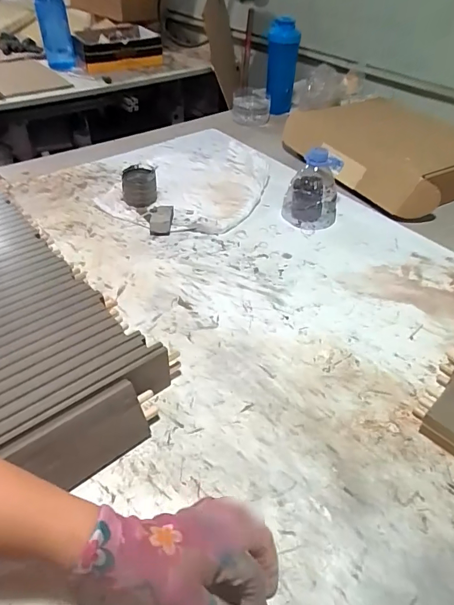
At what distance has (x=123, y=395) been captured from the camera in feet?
1.39

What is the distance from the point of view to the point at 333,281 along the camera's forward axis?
2.161 ft

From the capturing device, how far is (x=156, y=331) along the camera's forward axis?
57.6 cm

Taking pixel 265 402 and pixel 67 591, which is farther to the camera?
pixel 265 402

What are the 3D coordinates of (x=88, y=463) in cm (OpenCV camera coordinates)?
(-13.9, 16.2, 41.4)

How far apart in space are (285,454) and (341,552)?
103 mm

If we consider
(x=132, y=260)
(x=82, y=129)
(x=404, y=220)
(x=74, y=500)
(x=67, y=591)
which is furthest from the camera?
(x=82, y=129)

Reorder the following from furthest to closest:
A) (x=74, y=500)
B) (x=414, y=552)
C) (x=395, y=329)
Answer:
(x=395, y=329) > (x=414, y=552) > (x=74, y=500)

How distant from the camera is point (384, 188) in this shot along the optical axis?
800 millimetres

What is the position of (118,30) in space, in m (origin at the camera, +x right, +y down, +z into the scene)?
(-0.597, -1.498, 2.267)

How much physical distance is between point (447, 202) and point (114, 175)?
28.07 inches

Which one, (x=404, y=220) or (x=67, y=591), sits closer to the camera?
(x=67, y=591)

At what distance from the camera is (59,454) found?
389 mm

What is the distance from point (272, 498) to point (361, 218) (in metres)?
0.57

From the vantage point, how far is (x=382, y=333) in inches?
22.86

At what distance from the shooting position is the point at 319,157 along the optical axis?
0.70 meters

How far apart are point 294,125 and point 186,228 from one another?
1.573 ft

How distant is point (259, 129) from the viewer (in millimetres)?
1200

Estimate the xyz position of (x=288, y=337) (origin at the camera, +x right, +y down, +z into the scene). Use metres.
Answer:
(0.085, 0.048, 0.570)

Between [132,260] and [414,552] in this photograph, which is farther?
[132,260]

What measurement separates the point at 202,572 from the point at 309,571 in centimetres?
12.0

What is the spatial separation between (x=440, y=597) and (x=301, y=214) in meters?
0.59

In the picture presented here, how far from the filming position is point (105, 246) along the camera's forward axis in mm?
729
